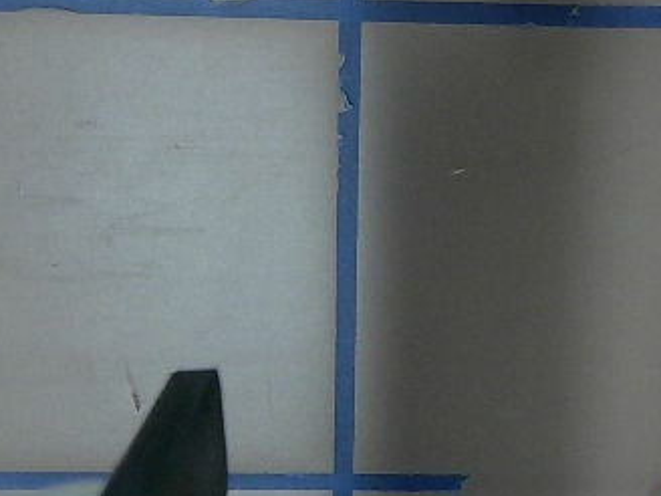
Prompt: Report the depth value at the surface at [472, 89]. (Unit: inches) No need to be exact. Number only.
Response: 16

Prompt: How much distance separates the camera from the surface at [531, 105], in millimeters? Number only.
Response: 417

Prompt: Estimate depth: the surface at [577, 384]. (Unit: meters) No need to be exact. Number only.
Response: 0.46

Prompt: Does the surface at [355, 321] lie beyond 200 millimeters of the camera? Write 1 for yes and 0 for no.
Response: 1

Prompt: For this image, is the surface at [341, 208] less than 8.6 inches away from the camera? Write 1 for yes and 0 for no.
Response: 0

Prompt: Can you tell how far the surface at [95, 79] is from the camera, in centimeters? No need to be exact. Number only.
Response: 42

